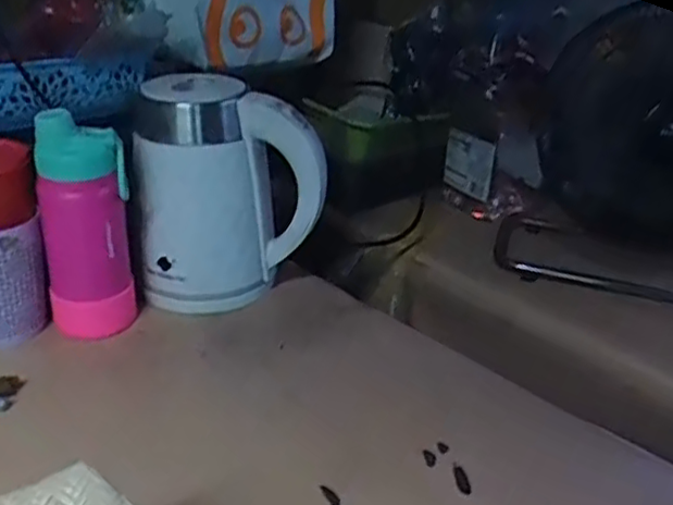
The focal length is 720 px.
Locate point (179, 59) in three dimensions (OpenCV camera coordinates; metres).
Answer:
(-0.179, -0.221, 0.820)

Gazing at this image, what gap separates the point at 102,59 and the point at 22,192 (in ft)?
0.567

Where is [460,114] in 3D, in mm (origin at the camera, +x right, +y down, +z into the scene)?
(171, -189, 986)

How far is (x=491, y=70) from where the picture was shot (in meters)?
0.920

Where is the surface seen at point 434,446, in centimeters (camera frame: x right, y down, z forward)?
(7.7, 15.2, 56.2)

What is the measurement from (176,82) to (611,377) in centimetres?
52.4

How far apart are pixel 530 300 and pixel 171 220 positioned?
40.4 cm

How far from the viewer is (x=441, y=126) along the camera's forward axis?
1022 millimetres

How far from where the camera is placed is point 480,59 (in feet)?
3.050

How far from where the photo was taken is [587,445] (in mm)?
581

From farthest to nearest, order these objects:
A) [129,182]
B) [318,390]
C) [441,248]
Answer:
[441,248]
[129,182]
[318,390]

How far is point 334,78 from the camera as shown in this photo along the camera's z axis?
3.588 ft

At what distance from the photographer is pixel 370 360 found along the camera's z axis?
2.223ft

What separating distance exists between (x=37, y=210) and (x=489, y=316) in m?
0.509

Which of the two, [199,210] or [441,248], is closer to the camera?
[199,210]

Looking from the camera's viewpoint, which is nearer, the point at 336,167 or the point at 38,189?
the point at 38,189

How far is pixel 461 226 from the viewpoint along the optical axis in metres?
1.014

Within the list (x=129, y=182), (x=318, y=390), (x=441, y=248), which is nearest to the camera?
(x=318, y=390)

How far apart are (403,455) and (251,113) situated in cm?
34.6

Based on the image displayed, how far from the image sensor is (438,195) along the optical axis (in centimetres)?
104.8

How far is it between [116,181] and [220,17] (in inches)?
10.22

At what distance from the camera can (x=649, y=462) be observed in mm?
579

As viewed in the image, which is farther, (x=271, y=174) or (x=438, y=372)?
(x=271, y=174)
